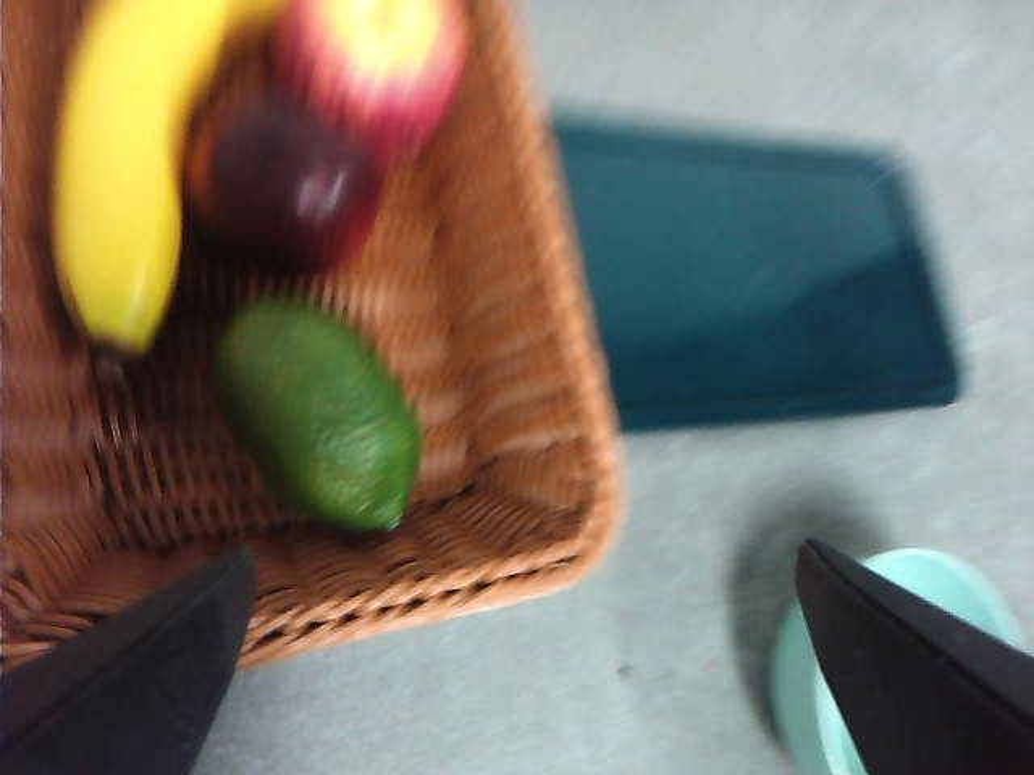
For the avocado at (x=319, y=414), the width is 5.2 cm.
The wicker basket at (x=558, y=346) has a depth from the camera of 26.7 cm.
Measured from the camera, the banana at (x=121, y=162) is 23.5 cm away.
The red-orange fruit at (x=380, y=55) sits 25.7 cm from the camera.
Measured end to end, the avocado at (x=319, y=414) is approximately 8.7 cm.
